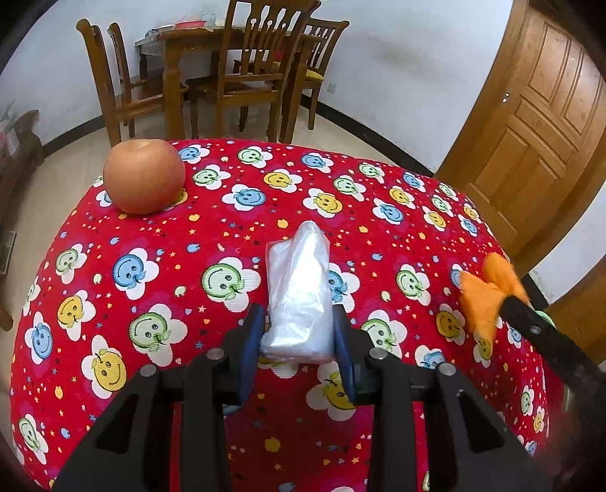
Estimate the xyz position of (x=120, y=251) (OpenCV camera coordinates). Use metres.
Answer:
(-0.139, 0.001, 0.141)

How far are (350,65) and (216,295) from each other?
6.615 ft

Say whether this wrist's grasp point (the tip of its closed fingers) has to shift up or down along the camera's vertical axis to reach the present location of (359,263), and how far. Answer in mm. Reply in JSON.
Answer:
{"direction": "up", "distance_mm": 24}

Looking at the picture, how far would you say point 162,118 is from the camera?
4.770 ft

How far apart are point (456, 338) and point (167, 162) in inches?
10.90

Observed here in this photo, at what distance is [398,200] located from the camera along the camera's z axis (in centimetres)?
25.0

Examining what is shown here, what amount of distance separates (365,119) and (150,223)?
6.111 ft

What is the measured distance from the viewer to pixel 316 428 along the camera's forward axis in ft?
0.334

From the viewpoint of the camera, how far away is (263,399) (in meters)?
0.108

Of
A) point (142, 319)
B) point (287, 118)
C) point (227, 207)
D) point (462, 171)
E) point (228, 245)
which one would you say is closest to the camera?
point (142, 319)

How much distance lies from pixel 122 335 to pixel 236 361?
0.095 meters

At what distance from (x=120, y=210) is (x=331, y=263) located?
0.196 metres

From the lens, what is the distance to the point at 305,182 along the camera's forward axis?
0.230 metres

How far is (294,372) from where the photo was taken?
0.121 meters

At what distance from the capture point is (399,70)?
1.151m

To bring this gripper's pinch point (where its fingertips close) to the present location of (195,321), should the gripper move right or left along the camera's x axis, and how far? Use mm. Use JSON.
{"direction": "left", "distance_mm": 63}

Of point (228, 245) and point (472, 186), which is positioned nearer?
point (228, 245)

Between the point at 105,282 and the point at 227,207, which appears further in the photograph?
the point at 227,207

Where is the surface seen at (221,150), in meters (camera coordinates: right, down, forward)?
(-0.092, -0.117, 0.244)

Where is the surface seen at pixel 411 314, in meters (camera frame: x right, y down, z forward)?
(0.085, 0.049, 0.158)

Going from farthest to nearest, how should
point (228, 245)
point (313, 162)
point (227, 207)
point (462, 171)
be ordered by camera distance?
point (462, 171)
point (313, 162)
point (227, 207)
point (228, 245)

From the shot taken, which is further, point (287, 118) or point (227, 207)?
point (287, 118)

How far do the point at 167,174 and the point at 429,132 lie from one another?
5.406 ft

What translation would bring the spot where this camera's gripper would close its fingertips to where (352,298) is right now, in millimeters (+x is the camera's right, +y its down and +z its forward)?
(37, -1, 29)

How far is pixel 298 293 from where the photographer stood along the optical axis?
105 mm

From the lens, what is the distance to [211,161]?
9.03 inches

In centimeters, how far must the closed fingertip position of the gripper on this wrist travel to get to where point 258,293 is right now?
3.3
